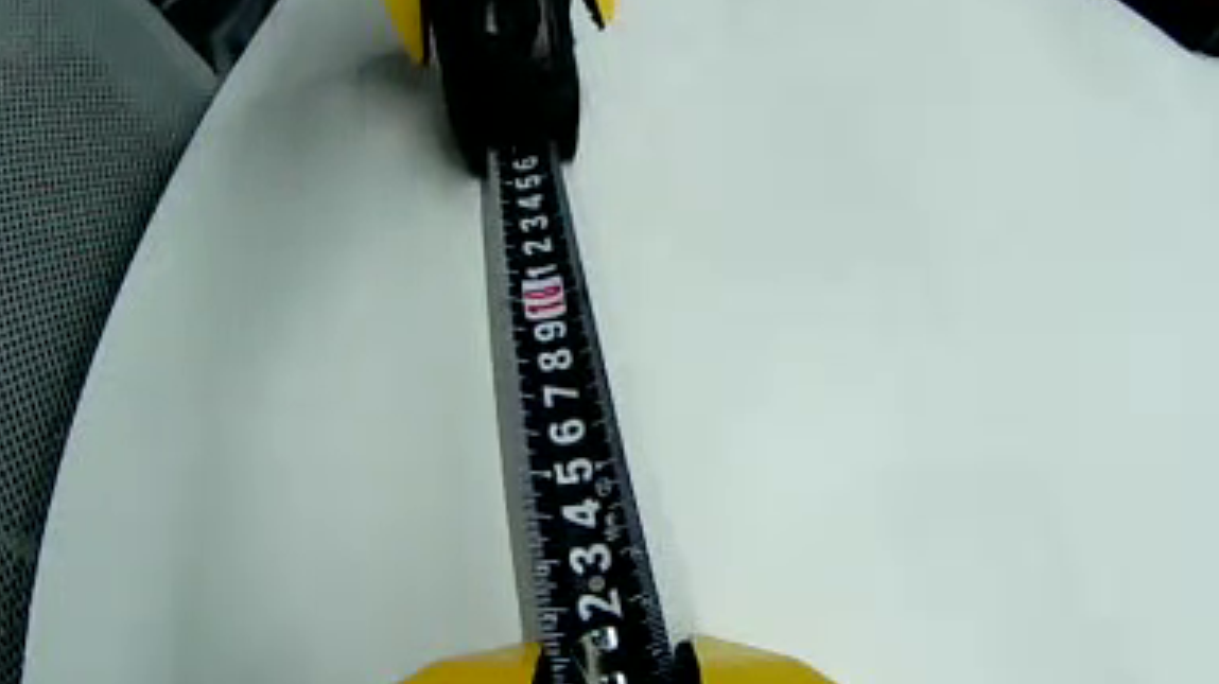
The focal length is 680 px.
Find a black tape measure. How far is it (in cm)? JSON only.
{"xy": [603, 628], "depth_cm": 12.2}
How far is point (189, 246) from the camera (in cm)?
21.9
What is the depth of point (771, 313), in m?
0.18
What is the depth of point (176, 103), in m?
0.29
